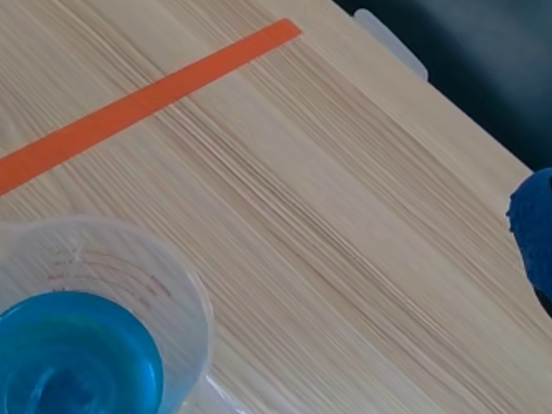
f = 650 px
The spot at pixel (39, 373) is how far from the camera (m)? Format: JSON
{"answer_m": 0.296}
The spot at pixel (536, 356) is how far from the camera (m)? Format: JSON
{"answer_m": 0.424}
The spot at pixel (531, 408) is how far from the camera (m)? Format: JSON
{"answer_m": 0.400}
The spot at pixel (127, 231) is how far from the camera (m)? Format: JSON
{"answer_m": 0.265}
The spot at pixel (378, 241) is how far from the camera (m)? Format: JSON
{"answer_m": 0.430}
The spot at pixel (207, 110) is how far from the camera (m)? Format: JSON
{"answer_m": 0.439}
